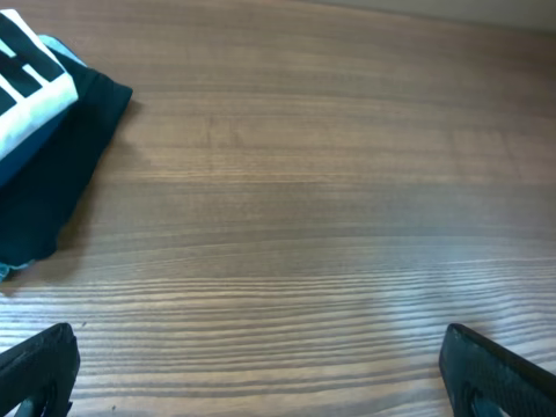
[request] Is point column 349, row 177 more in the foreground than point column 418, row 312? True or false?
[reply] False
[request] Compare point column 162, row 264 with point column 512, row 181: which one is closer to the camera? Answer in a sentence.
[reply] Of point column 162, row 264 and point column 512, row 181, the camera is closer to point column 162, row 264.
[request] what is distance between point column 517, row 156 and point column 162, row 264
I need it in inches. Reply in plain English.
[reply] Straight-line distance, point column 517, row 156 to point column 162, row 264: 22.2 inches.
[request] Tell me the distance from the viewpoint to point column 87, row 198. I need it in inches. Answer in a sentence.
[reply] Point column 87, row 198 is at a depth of 15.8 inches.
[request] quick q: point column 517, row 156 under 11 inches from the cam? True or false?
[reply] False
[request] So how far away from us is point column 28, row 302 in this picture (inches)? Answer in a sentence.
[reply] Point column 28, row 302 lies at roughly 13.4 inches from the camera.
